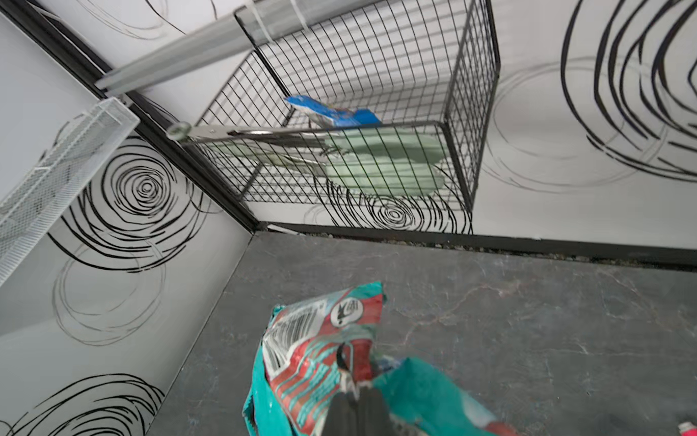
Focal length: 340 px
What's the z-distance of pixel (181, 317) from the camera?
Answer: 79.1 centimetres.
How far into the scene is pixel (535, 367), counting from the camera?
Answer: 42.9 centimetres.
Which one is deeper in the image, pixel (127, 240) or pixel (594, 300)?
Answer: Pixel (127, 240).
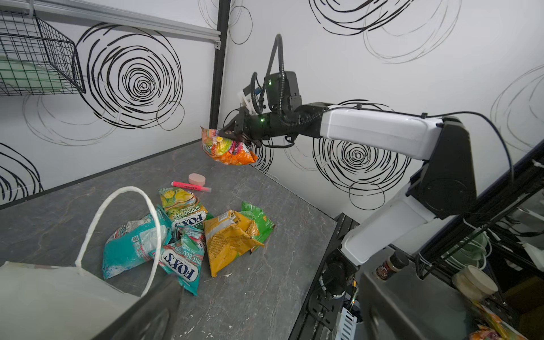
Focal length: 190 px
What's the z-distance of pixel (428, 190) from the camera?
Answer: 28.8 centimetres.
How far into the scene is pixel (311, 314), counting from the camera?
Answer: 45.5 centimetres.
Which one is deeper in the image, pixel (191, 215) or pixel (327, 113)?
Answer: Pixel (191, 215).
